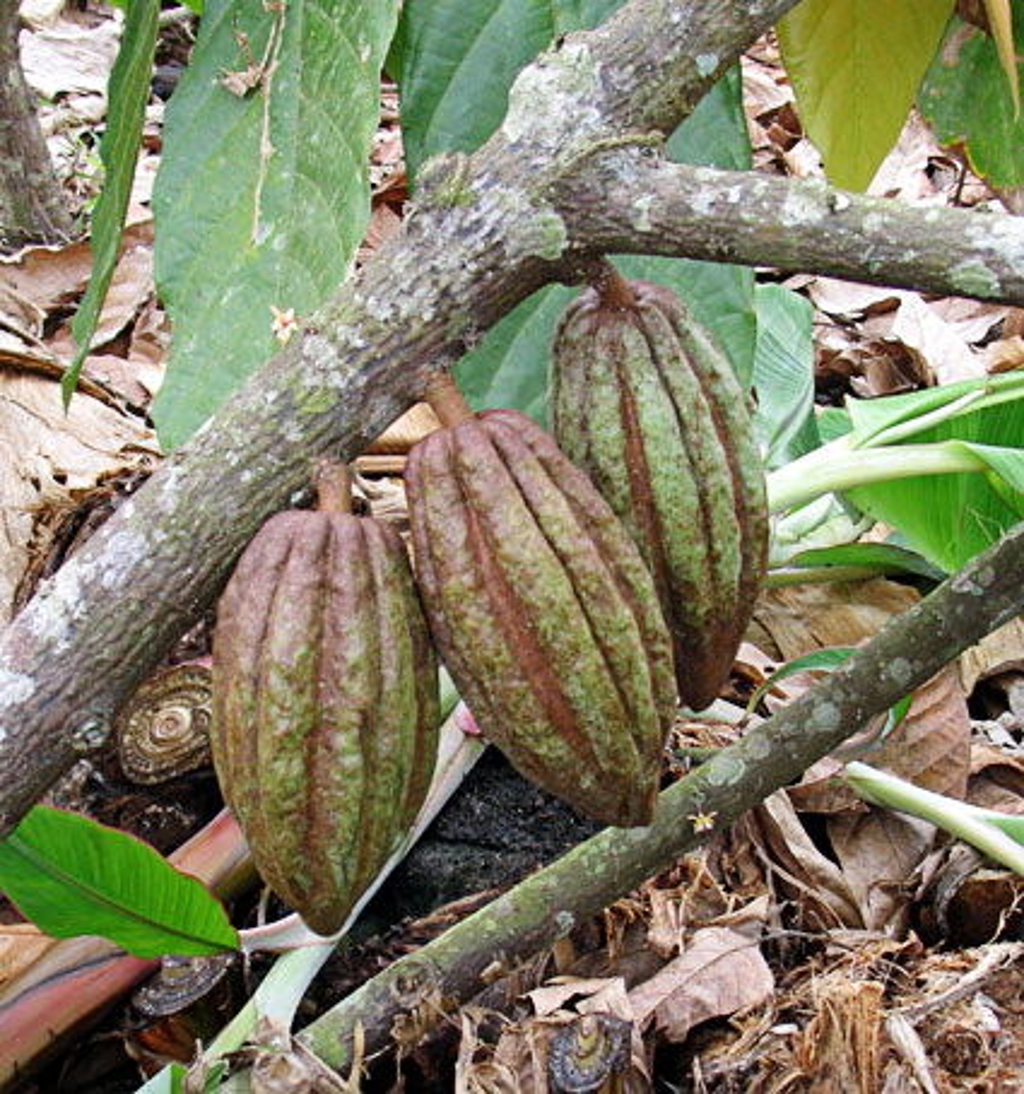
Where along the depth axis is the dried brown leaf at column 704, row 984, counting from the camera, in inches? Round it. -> 37 inches, roughly.
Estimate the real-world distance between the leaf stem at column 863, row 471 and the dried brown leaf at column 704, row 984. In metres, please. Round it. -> I'd say 0.29 metres.
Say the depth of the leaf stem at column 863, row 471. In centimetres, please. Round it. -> The depth is 104 centimetres.
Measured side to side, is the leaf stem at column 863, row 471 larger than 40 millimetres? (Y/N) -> N
